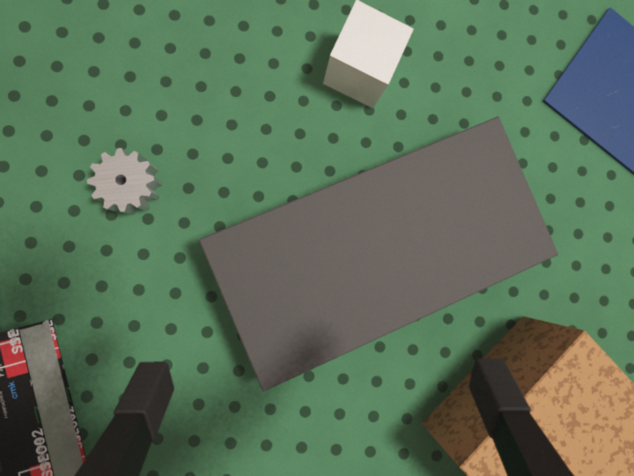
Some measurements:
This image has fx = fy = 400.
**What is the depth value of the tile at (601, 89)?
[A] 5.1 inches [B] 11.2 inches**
B

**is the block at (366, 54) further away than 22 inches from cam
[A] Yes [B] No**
B

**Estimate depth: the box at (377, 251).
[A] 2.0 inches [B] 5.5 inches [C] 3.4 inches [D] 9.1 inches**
D

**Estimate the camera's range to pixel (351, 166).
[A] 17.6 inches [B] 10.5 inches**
B

